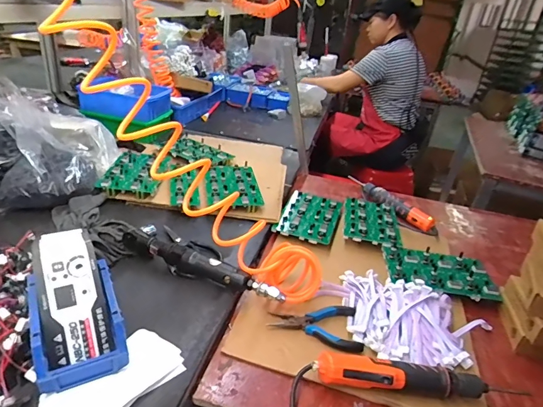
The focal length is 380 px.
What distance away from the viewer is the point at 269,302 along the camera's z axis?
0.65 meters

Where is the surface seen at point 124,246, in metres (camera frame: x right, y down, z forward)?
(-0.269, 0.079, 0.695)

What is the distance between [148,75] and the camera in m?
1.41

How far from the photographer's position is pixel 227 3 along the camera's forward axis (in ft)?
7.83

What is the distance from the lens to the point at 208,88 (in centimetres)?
147.9

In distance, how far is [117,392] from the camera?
467 millimetres

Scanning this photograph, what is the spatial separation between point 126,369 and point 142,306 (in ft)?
0.37

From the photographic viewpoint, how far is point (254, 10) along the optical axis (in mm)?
2569

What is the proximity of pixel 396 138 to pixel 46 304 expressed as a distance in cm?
215.6

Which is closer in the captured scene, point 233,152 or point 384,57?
point 233,152

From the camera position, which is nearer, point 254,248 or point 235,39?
point 254,248

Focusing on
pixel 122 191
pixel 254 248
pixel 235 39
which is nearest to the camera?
pixel 254 248

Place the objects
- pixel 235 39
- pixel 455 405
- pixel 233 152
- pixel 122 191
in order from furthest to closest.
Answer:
pixel 235 39 > pixel 233 152 > pixel 122 191 > pixel 455 405

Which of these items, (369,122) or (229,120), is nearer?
(229,120)

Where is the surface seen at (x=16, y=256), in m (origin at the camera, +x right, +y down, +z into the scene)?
(-0.393, 0.082, 0.584)

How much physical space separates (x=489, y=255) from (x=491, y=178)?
52.0 centimetres

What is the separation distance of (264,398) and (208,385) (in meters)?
0.08

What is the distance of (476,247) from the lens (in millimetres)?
992

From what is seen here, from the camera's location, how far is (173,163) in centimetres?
100.8

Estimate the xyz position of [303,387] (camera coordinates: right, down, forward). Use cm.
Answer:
(4.5, 26.2, 53.9)

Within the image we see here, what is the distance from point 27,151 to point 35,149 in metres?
0.02

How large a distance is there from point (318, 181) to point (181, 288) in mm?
632

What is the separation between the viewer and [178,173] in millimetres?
603
